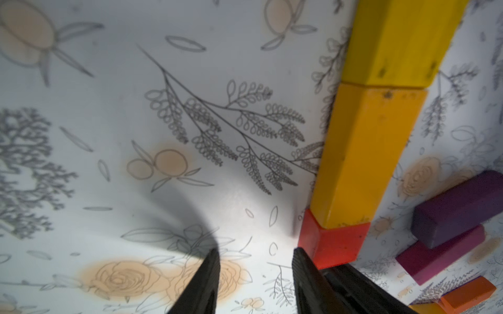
<question>Give the 3D distance separating the dark purple rectangular block near (459, 206) and the long yellow rectangular block near (400, 40).</question>
<answer>~122 millimetres.</answer>
<question>wondering how long the long amber rectangular block near (367, 141) is</question>
<answer>~59 millimetres.</answer>
<question>Say which is nearer to the lens: the dark purple rectangular block near (459, 206) or the long amber rectangular block near (367, 141).</question>
<answer>The long amber rectangular block.</answer>
<question>nearer the camera? the red rectangular block near (334, 242) or the magenta rectangular block near (441, 253)</question>
<answer>The red rectangular block.</answer>
<question>is the long amber rectangular block near (367, 141) over 16 millimetres wide
Reply YES or NO.</question>
<answer>YES.</answer>
<question>I'd like to know the distance between the red rectangular block near (334, 242) and the long amber rectangular block near (367, 141).</question>
<answer>~52 millimetres.</answer>
